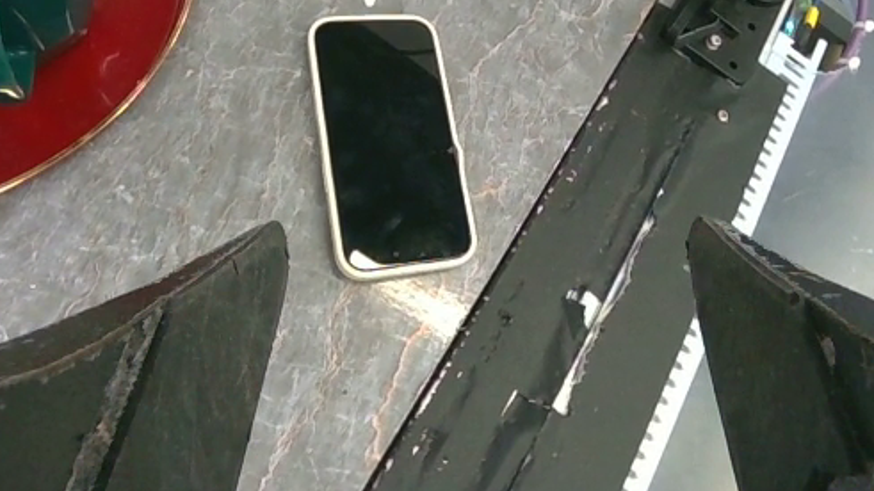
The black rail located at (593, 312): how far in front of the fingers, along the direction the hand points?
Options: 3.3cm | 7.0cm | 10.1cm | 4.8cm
10.1cm
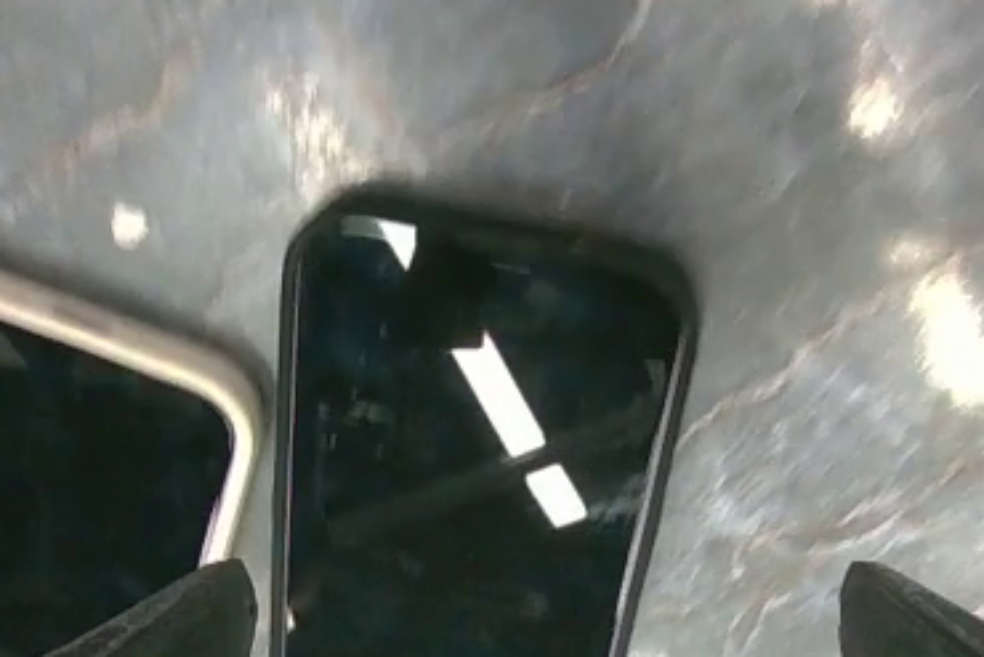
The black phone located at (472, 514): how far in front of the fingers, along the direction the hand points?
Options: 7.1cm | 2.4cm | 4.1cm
4.1cm
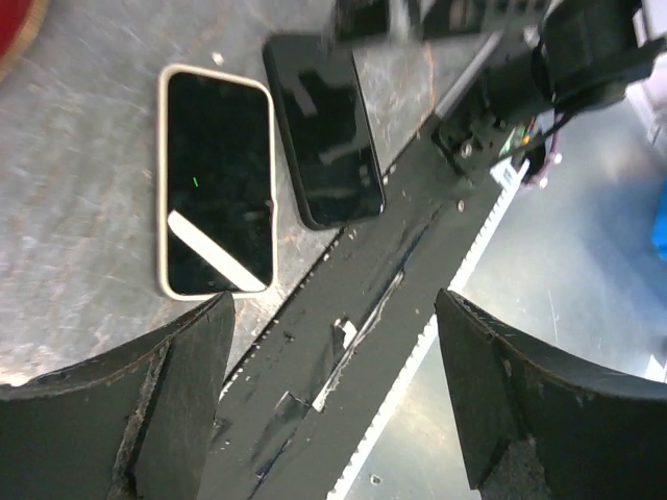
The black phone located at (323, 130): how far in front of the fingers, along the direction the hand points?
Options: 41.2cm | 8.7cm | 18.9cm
18.9cm
